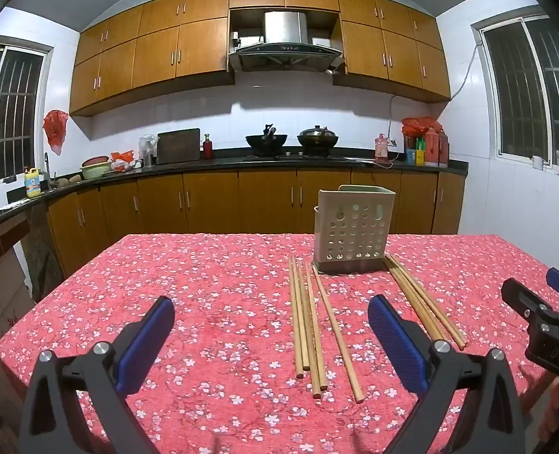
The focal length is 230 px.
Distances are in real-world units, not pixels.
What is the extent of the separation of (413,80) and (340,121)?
828 mm

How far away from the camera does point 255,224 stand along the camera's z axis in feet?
5.255

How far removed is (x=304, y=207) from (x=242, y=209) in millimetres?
419

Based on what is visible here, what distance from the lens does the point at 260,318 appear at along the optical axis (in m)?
0.286

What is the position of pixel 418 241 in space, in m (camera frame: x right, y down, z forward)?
(0.366, 0.035, 0.537)

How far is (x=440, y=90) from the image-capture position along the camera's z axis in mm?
1510

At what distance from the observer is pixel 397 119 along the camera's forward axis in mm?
1946

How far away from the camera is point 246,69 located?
66.55 inches

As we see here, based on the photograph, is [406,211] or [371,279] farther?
[406,211]

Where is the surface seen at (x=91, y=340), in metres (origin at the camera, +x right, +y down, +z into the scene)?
(-0.241, 0.146, 0.201)

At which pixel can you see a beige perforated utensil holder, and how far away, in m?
(353,228), 0.373 m

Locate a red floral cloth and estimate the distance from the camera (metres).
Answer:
(197, 289), 0.344 metres

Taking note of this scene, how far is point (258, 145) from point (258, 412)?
1.686 m

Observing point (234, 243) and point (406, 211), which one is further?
point (406, 211)

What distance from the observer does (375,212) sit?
14.47 inches

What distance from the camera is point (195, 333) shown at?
0.254 meters

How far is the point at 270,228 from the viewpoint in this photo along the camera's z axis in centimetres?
161.8

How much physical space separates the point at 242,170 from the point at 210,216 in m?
0.387

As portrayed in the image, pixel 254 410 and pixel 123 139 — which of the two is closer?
pixel 254 410
